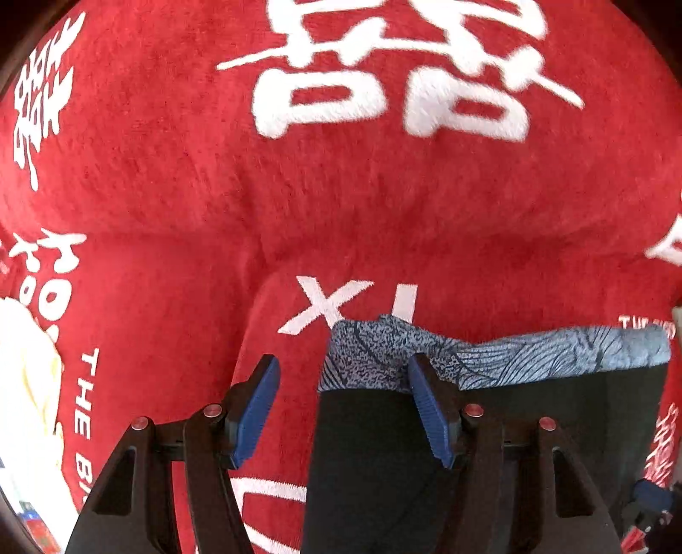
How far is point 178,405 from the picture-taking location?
0.603ft

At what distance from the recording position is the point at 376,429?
12.2cm

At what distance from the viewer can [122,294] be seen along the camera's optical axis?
0.705 ft

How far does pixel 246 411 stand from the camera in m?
0.078

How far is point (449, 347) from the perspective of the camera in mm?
146

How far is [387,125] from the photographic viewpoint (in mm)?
114

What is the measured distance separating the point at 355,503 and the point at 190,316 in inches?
8.09

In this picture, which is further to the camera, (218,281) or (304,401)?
(218,281)

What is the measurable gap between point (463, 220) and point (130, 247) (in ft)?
1.106

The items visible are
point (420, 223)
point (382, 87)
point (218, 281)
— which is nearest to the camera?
point (382, 87)

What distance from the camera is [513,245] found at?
184 mm

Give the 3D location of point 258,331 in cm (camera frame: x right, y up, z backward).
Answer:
(-7.4, -3.6, -22.3)

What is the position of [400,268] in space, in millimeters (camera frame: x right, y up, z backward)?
(48, 19, -217)

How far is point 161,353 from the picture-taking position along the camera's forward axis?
0.648 feet

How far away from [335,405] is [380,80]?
16.9cm

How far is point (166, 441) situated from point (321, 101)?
6.36 inches

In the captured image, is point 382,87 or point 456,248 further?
point 456,248
